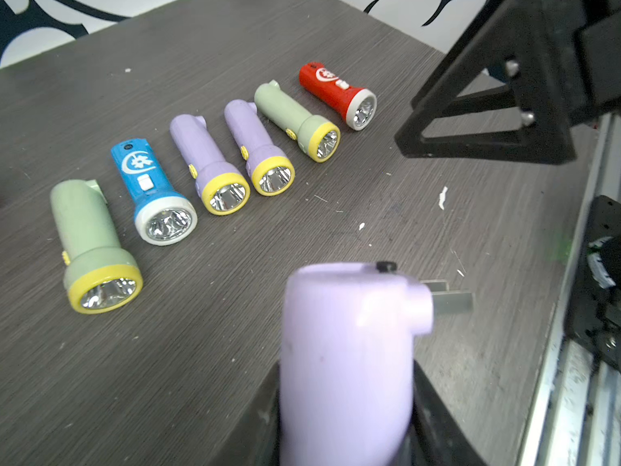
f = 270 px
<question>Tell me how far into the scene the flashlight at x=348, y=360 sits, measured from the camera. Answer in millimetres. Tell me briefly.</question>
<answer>About 65 mm.</answer>
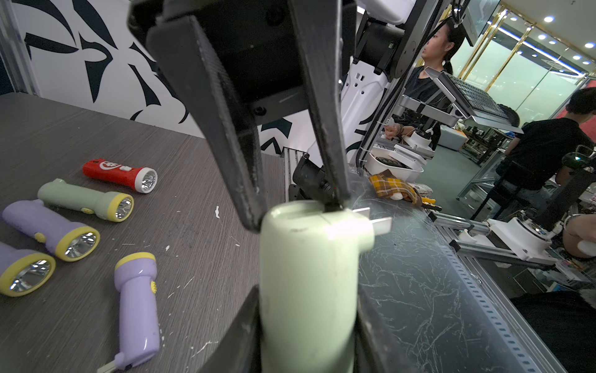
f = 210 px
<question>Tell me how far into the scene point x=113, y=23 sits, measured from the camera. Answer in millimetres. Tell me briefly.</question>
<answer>About 533 mm.</answer>
